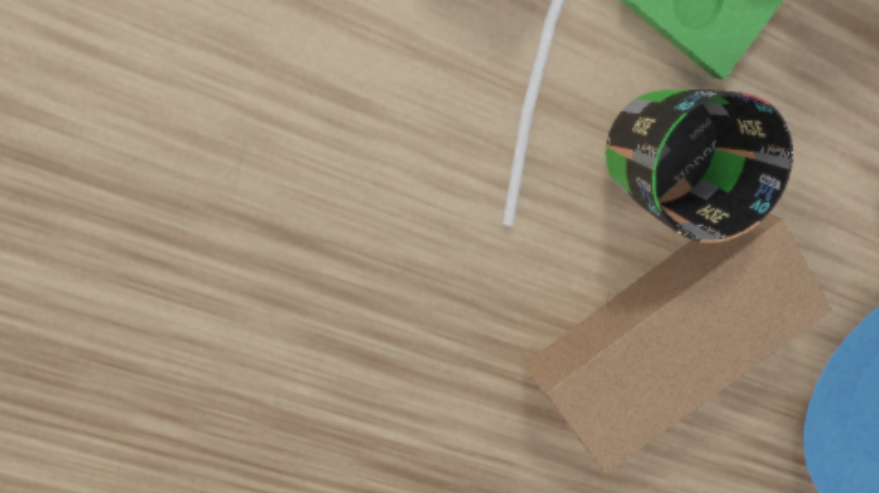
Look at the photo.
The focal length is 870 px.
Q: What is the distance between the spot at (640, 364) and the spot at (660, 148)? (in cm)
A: about 12.1 centimetres
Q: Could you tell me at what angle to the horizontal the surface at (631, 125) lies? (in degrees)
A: about 84°
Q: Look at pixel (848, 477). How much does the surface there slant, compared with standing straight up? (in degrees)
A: about 75°
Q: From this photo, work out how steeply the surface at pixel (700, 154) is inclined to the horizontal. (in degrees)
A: about 0°
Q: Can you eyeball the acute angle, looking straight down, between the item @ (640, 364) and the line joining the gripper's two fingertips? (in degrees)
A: about 36°
